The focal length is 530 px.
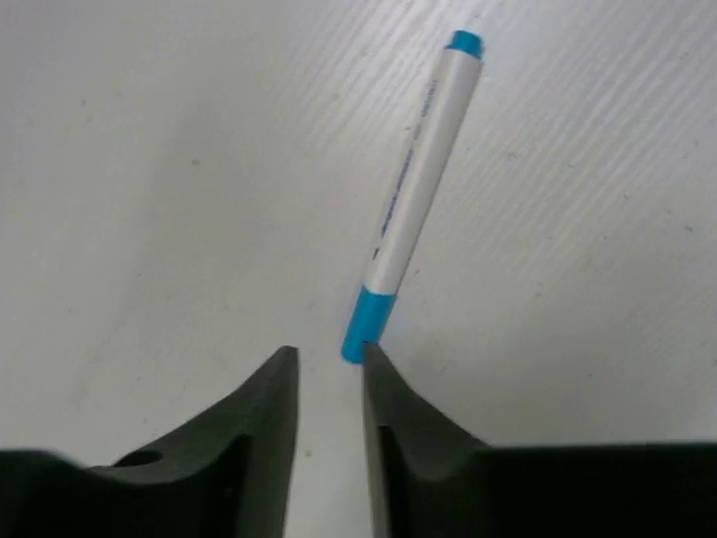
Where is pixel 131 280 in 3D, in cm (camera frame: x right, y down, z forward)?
(-10.2, 0.5, 23.5)

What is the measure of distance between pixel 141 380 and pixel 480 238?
16.8 cm

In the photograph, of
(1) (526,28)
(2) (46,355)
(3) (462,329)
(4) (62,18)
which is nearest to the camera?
(1) (526,28)

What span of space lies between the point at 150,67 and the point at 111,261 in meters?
0.09

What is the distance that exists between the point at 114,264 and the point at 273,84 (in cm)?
10.9

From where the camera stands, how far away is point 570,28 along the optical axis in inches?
6.75

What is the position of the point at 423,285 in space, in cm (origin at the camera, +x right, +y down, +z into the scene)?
(2.4, 0.6, 20.0)

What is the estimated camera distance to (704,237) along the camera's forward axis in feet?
0.56

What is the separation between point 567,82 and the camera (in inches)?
6.87

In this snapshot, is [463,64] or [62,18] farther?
[62,18]

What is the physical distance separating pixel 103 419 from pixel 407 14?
0.745ft

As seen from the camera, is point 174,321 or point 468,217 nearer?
point 468,217

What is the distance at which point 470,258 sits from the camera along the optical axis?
193 millimetres

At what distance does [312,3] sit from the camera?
0.628ft

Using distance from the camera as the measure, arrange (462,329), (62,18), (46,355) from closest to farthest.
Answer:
(462,329), (62,18), (46,355)

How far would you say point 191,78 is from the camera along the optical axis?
209mm

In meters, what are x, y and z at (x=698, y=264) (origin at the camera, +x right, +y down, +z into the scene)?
(0.112, -0.001, 0.174)

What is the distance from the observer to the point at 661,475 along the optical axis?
33 mm

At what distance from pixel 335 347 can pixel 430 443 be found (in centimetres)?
13.7

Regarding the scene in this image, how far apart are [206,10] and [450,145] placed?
107 millimetres

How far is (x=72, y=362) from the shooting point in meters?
0.25

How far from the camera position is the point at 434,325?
0.661 ft

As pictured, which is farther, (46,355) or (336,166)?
(46,355)
